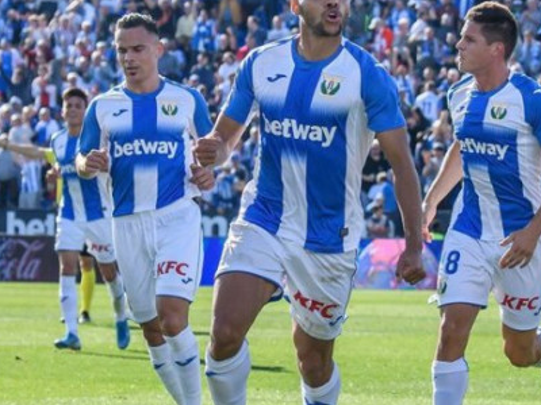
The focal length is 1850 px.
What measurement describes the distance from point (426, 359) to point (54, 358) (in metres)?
3.68

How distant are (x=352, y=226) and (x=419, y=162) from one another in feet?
83.5

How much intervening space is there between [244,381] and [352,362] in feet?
27.1

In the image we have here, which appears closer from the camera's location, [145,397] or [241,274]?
[241,274]

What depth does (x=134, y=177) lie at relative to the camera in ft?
42.4

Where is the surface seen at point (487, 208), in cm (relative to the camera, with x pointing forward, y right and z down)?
(1132, 133, 4)

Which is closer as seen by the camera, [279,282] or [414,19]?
[279,282]

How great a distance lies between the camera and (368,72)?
9694 mm

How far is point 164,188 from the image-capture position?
507 inches

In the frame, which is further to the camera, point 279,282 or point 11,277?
point 11,277

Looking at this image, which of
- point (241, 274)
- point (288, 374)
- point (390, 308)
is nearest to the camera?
point (241, 274)

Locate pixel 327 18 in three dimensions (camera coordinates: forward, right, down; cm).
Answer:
(957, 30, -96)

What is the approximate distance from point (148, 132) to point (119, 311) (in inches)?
279

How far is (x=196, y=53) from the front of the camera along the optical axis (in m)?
42.0

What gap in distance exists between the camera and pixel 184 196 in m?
12.9

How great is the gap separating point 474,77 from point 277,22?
29274 mm

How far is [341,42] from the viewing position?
32.5 feet

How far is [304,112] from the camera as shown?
9.66 meters

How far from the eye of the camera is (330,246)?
9667 millimetres

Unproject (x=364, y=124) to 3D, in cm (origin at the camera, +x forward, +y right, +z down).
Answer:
(976, 50, -41)

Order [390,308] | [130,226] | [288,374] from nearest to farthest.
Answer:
[130,226], [288,374], [390,308]

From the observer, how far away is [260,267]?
9.66 meters

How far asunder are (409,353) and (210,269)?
16.3 m
